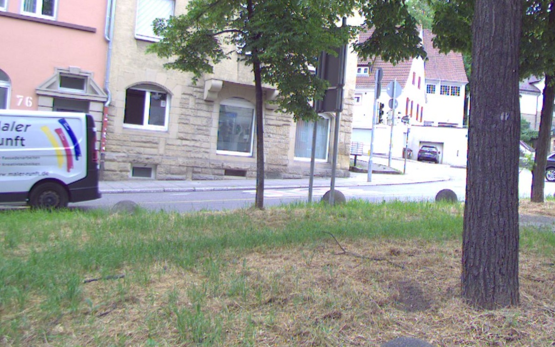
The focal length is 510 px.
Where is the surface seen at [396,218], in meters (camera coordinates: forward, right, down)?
(7.51, 1.78, 0.65)

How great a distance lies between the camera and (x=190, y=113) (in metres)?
18.2

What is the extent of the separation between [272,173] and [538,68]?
11055mm

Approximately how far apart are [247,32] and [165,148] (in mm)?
10599

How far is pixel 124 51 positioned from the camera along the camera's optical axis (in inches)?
673

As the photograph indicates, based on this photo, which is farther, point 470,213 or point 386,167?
point 386,167

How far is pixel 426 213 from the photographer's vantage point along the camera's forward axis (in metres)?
8.53

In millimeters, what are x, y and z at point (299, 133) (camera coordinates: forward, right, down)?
(21158, 913, -1630)

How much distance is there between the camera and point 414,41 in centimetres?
591

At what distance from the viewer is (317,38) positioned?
7.50 metres

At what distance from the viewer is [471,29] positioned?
13.1 feet

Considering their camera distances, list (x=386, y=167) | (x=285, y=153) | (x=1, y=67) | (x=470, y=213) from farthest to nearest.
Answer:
(x=386, y=167), (x=285, y=153), (x=1, y=67), (x=470, y=213)

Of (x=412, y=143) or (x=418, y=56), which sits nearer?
(x=418, y=56)

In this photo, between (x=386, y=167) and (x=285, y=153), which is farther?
(x=386, y=167)

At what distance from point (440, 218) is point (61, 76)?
542 inches

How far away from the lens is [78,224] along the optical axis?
6.62m

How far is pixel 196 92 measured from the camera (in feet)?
60.3

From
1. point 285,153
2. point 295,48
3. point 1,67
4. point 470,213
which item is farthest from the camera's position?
point 285,153

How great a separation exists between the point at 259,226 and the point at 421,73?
49333mm

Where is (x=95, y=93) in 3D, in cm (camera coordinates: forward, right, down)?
(1667, -593, -252)

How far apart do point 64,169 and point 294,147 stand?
41.1 feet

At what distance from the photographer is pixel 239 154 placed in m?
19.3

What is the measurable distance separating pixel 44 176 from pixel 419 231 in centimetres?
685
